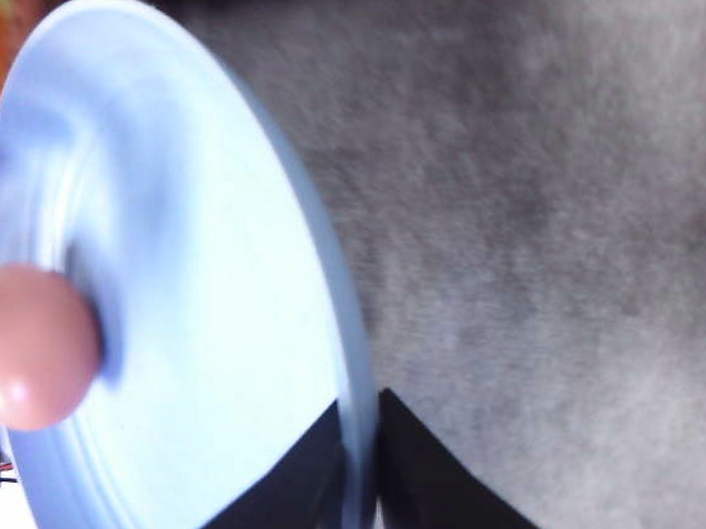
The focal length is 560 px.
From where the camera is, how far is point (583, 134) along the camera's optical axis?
0.149m

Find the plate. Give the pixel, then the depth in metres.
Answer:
(204, 348), 0.164 metres

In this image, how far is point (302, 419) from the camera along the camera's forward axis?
0.134 meters

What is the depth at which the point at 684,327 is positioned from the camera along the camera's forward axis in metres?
0.137

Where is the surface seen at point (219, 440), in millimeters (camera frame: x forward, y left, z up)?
(162, 38, -50)

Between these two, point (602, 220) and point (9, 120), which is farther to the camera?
point (9, 120)

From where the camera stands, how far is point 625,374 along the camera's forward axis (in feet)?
0.484

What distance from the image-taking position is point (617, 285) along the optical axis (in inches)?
5.78

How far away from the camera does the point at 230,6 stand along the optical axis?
238 millimetres

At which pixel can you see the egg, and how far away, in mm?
(26,345), 179 mm

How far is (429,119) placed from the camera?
179 millimetres

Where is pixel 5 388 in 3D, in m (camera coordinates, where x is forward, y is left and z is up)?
(0.176, 0.106, -0.038)

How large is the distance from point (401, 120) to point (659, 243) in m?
0.087

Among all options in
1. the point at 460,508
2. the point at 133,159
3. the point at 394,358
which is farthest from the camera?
the point at 394,358

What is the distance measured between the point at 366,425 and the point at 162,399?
10.9cm

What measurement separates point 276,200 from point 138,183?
0.065m

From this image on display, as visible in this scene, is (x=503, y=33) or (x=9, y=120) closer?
(x=503, y=33)

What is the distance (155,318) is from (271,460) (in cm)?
6.3

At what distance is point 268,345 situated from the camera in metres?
0.143
